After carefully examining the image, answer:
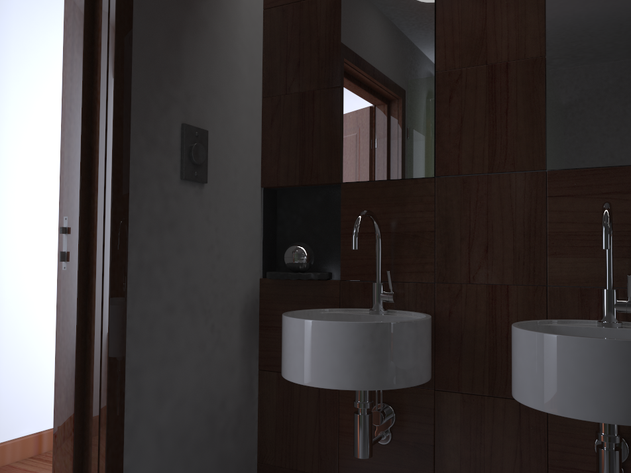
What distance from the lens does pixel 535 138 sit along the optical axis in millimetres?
1629

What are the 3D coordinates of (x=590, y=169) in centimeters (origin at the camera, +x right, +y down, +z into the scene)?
(73, -18, 156)

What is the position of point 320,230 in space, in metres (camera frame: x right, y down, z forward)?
(0.02, -0.02, 2.08)

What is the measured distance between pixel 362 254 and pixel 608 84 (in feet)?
2.75

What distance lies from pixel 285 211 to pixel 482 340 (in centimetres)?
85

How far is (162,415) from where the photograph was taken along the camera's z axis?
163cm

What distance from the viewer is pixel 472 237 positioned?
5.59 feet

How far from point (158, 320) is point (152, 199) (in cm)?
33

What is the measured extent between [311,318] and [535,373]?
0.72m

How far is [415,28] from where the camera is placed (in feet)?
5.93

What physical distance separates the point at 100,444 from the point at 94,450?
0.02m

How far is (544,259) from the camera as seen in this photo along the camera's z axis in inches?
63.2

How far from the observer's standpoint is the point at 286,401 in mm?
1982

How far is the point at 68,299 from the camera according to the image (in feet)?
4.90

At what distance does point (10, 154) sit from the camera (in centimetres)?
295

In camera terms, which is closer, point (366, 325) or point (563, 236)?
point (366, 325)

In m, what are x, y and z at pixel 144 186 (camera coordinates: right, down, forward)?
(-0.46, -0.13, 1.58)

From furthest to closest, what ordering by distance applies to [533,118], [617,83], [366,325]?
[533,118] → [617,83] → [366,325]

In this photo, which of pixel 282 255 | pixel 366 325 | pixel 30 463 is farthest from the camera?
pixel 30 463

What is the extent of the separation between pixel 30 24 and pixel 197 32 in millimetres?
1760

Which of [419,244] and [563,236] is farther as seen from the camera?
[419,244]

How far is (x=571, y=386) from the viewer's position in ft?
3.90

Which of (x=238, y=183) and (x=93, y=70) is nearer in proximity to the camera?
(x=93, y=70)
